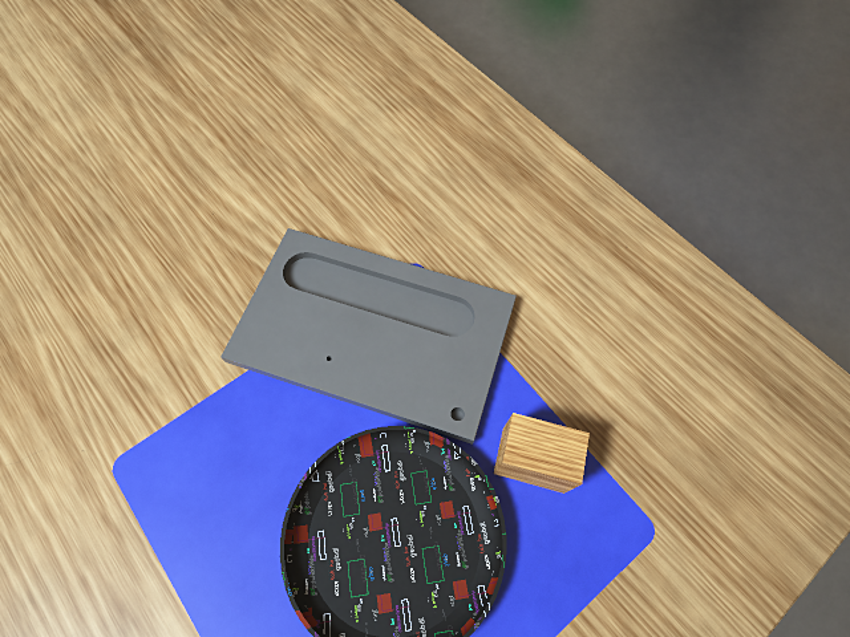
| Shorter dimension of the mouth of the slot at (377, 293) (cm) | 3.9 centimeters |
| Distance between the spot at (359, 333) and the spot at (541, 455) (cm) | 17.7 centimeters |
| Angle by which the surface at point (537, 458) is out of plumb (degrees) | 90° |
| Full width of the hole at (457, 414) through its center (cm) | 1.1 centimeters |
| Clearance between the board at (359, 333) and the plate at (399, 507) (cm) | 0.7 centimeters |
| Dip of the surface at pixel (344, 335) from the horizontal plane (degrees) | 0° |
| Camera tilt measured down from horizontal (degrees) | 65° |
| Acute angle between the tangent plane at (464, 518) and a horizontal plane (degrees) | 0° |
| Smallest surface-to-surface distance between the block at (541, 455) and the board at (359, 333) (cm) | 2.0 centimeters |
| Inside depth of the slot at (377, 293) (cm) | 1.0 centimeters |
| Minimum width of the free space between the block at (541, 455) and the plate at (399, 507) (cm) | 0.9 centimeters |
